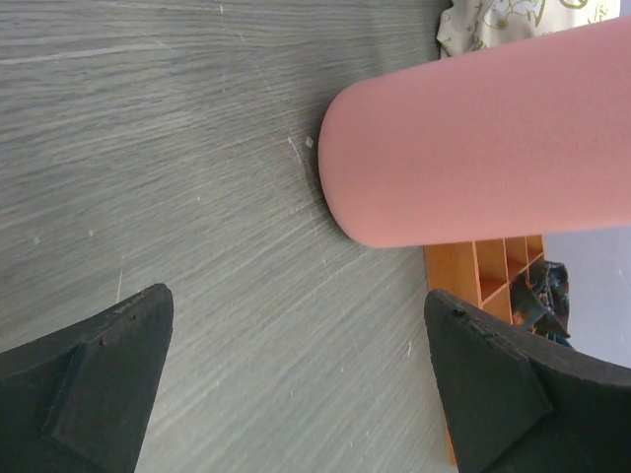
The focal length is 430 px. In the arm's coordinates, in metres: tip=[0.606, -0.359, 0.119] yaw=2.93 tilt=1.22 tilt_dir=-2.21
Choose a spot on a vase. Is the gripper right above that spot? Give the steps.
Vase: at (527, 139)
Where the gripper would land: (170, 293)
Gap right in the image ≈ 0.109 m
Gap up in the image ≈ 0.075 m
Image right, in the arm's axes = (cos(yaw), sin(yaw)) = (cos(2.93), sin(2.93)) = (-0.978, 0.210)
Image up, in the arm's axes = (-sin(yaw), cos(yaw)) = (-0.210, -0.978)
Move = gap right × image right + gap up × image up = 0.109 × (-0.978, 0.210) + 0.075 × (-0.210, -0.978) = (-0.122, -0.050) m
New position = tip + move = (0.606, -0.359) + (-0.122, -0.050) = (0.484, -0.409) m
Length of the move = √((-0.122)² + (-0.050)²) = 0.132 m
Lined up (within 0.02 m)? 0.132 ≥ 0.02, so no
